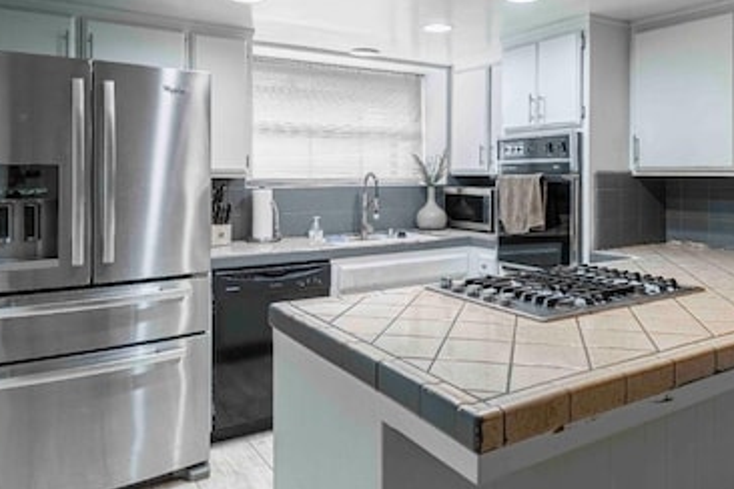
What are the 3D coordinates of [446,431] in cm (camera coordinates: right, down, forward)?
(14, 33, 112)

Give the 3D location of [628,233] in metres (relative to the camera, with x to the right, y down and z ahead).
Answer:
(1.38, -0.06, 3.15)

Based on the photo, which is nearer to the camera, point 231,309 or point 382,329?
point 382,329

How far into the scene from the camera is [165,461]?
278 cm

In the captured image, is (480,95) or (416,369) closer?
(416,369)

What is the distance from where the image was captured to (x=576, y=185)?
3003 millimetres

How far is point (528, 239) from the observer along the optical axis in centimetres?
330

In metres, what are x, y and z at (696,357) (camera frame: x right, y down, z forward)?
(0.73, 0.25, 1.34)

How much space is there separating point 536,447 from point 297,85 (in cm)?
331

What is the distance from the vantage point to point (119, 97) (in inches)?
99.0

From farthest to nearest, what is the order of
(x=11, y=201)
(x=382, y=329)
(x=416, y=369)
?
(x=11, y=201) > (x=382, y=329) > (x=416, y=369)

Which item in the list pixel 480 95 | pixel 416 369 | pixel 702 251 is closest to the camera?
pixel 416 369

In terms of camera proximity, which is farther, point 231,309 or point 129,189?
point 231,309

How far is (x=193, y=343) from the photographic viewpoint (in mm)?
2811

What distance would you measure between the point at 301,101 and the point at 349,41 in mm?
618

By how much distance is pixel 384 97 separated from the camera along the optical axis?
171 inches

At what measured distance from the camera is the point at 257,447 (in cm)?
316

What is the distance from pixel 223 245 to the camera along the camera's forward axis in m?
3.48

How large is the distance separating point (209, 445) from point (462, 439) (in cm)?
212

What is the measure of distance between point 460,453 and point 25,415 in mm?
2010

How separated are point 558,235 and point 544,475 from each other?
1.73 meters

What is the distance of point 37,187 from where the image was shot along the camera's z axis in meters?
2.47

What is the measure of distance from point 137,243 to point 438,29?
1.82 meters
